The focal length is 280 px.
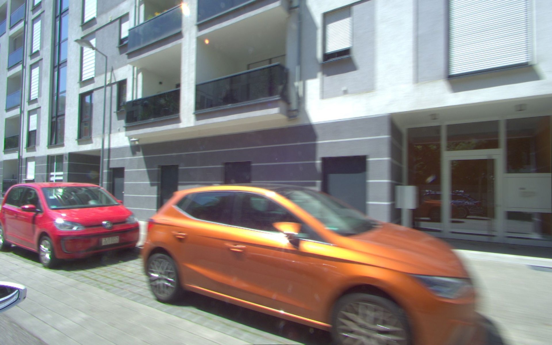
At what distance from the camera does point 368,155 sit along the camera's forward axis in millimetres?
6830

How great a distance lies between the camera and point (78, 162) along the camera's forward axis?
15240mm

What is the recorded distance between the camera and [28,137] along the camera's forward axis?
58.7 feet

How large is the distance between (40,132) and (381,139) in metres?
19.8

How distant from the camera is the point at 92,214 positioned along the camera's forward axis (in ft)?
17.7

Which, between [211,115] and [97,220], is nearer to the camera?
[97,220]

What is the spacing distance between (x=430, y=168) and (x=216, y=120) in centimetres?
853

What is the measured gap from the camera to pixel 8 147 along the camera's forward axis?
20001 millimetres

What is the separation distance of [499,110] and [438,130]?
2.45 meters

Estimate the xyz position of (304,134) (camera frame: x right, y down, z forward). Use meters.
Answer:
(0.76, -1.14, 7.70)

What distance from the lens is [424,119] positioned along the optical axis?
7873 millimetres

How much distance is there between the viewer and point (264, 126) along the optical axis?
8.43m

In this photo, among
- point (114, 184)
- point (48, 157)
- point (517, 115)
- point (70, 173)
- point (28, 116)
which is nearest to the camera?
point (517, 115)

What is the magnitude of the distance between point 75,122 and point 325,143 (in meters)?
14.0

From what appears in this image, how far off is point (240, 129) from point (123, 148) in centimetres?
648

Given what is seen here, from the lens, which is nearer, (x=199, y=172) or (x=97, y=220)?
(x=97, y=220)

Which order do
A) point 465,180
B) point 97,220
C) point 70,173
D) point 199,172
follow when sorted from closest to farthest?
point 97,220, point 199,172, point 465,180, point 70,173

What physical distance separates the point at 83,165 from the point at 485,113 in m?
17.9

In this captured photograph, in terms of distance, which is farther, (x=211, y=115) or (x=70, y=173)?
(x=70, y=173)

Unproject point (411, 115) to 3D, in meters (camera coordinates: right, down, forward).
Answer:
(3.62, -1.60, 7.58)

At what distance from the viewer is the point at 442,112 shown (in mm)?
7189

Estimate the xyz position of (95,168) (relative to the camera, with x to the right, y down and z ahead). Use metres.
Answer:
(-10.23, -0.54, 16.00)

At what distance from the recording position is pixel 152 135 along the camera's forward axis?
11.1m
